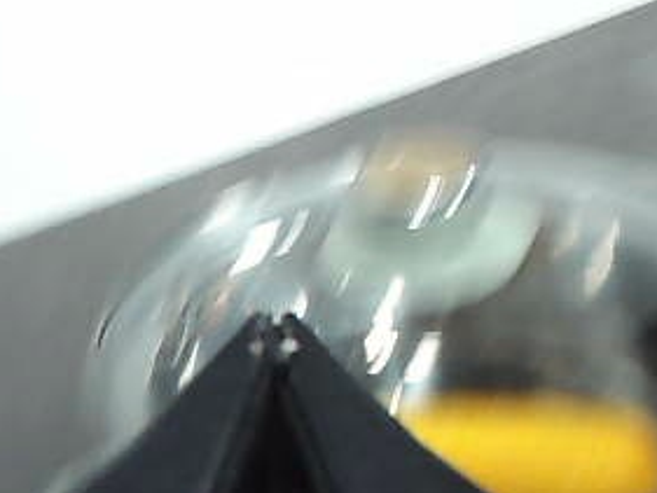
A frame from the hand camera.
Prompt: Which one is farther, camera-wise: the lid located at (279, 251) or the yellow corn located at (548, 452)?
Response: The lid.

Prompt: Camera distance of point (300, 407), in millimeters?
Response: 106 millimeters.

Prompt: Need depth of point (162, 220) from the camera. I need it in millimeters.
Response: 727 millimeters.

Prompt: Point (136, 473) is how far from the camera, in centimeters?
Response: 9.2 centimeters.

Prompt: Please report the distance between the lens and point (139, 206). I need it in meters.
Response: 0.749 meters.

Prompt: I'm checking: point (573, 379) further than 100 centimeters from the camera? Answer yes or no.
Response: No.

